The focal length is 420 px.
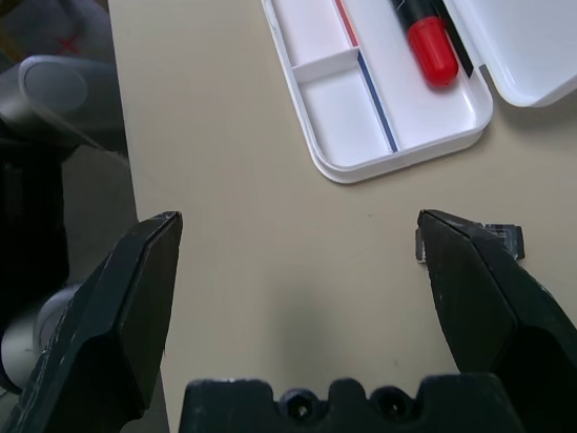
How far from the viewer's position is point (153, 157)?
225 mm

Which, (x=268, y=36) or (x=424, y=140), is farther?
(x=268, y=36)

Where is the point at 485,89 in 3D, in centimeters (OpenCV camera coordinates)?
(9.1, -5.9, 19.3)

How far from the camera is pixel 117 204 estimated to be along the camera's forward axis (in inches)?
42.16

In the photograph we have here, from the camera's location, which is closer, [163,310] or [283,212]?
[163,310]

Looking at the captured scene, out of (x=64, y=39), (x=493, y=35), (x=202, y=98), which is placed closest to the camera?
(x=493, y=35)

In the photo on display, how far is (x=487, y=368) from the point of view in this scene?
0.285ft

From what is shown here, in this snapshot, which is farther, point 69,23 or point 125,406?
point 69,23

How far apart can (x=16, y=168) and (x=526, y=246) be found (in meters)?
0.408

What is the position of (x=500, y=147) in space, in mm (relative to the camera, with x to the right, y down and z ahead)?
(101, -33, 200)

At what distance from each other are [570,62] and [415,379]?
0.143 meters

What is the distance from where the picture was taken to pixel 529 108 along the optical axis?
0.204m

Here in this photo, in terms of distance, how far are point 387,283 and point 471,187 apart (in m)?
0.060

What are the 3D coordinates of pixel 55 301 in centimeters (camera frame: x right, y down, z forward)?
(-19.5, 7.1, 33.7)

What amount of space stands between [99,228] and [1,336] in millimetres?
776

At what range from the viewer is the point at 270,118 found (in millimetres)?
221

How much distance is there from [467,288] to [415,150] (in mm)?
111

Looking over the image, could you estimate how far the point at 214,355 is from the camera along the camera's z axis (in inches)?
7.66

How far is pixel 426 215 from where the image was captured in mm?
118

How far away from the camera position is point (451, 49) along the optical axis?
0.205 meters

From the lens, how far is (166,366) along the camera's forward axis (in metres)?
0.196

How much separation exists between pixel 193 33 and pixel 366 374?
0.682 feet

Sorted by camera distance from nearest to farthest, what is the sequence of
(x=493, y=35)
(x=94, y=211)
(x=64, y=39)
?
(x=493, y=35) < (x=94, y=211) < (x=64, y=39)
